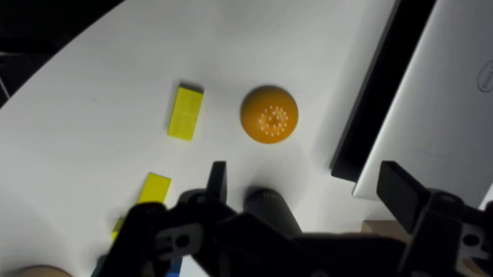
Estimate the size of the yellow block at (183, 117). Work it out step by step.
Actual size ≈ 5.8 cm
Edges: (179, 137), (191, 89)
Size in the image = sqrt((191 - 179)^2 + (137 - 89)^2) = 49 px
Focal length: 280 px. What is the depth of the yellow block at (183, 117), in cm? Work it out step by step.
Depth = focal length * actual size / size in the image = 280 * 5.8 / 49 = 33.1 cm
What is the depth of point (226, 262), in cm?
9.9
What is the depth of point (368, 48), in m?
0.337
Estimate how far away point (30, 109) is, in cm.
31.8
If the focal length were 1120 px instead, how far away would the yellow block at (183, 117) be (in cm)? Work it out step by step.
Depth = focal length * actual size / size in the image = 1120 * 5.8 / 49 = 132.6 cm
